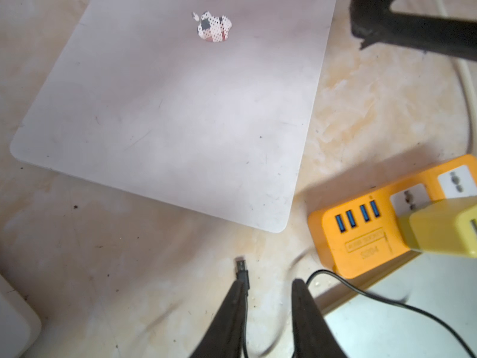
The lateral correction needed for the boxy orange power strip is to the right.
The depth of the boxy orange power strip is 151 millimeters.
